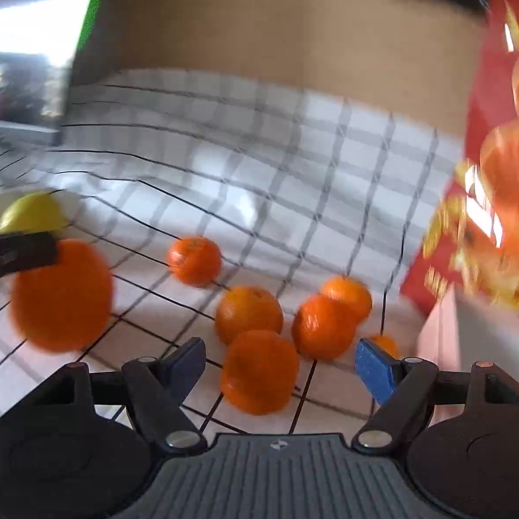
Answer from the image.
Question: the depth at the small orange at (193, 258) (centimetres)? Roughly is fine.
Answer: That's 25 centimetres.

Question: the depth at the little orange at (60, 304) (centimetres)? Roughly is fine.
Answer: That's 16 centimetres.

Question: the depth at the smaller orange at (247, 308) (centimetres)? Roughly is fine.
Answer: That's 20 centimetres.

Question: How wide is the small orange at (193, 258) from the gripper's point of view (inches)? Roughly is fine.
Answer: I'd put it at 2 inches.

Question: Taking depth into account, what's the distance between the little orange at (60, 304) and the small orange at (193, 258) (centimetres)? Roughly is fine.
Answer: 11 centimetres or so.

